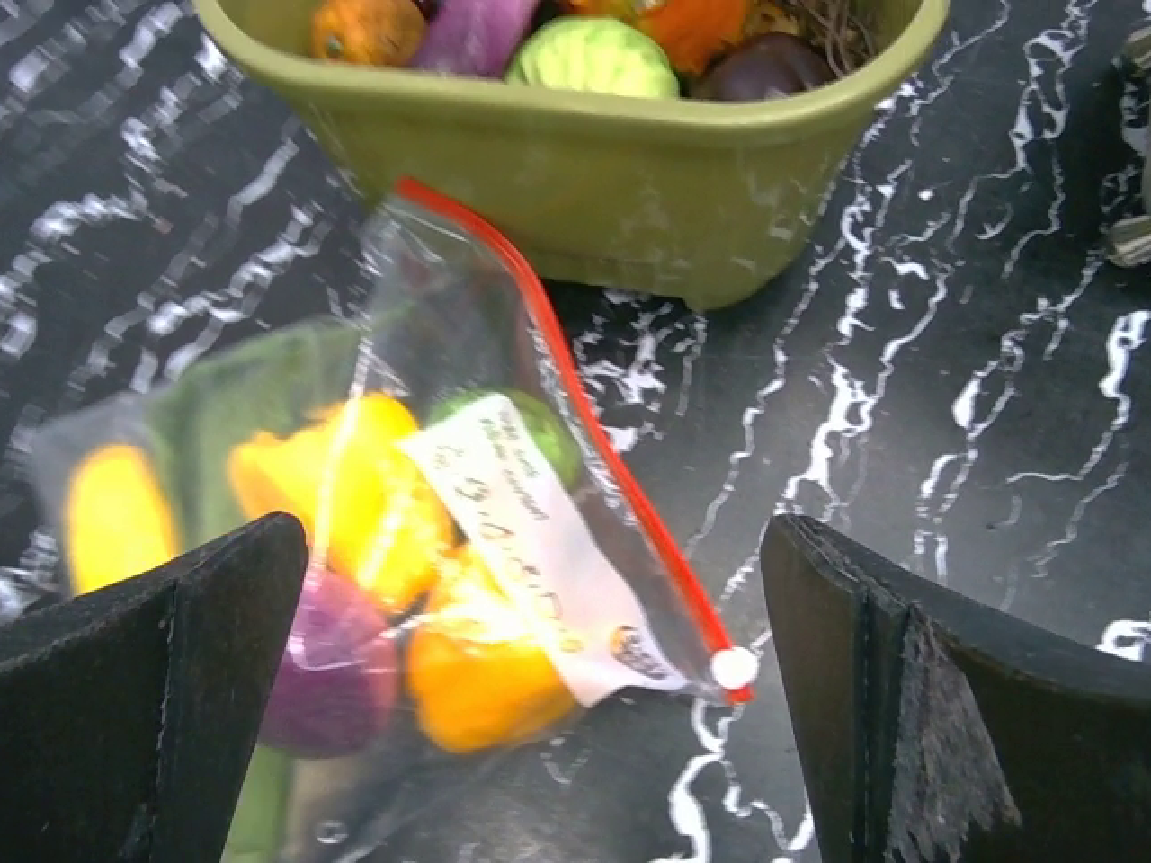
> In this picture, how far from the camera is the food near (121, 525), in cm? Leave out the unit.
30.0
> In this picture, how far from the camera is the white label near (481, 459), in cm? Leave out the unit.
30.1
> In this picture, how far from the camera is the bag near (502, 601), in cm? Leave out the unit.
27.9
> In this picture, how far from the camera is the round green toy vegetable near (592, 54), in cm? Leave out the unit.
31.8
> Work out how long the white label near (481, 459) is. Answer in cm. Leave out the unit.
12.1
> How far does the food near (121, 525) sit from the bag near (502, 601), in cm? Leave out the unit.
15.4
